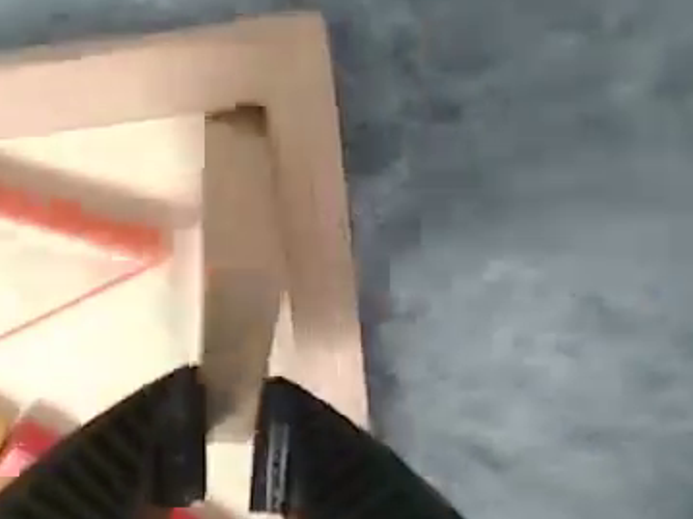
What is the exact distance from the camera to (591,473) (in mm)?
160

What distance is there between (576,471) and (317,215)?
0.236 feet

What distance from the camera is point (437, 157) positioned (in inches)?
5.13

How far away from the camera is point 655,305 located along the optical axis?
0.14 m

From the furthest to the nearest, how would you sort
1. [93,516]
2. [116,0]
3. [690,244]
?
[690,244] > [116,0] > [93,516]

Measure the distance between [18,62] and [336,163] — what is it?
45 millimetres

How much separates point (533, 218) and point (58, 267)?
73mm

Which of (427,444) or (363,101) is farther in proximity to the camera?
(427,444)

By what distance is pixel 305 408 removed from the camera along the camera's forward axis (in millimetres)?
118

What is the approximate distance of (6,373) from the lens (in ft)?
0.47

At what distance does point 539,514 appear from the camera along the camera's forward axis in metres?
0.16

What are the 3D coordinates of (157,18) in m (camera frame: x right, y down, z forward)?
(-0.026, -0.033, 0.119)

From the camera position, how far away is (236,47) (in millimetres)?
114

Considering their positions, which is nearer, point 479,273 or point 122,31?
point 122,31

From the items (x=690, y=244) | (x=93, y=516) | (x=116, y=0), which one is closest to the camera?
(x=93, y=516)

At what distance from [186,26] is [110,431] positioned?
5.6 cm

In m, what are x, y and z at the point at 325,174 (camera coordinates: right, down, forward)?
(-0.003, -0.012, 0.123)

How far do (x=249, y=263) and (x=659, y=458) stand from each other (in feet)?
0.29

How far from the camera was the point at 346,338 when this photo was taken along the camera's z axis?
13.5 cm

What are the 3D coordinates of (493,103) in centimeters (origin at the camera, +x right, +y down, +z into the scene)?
(2.1, -2.2, 12.7)

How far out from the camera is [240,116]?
122 millimetres

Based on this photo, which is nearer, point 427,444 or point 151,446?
point 151,446

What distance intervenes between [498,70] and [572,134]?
1.5 centimetres
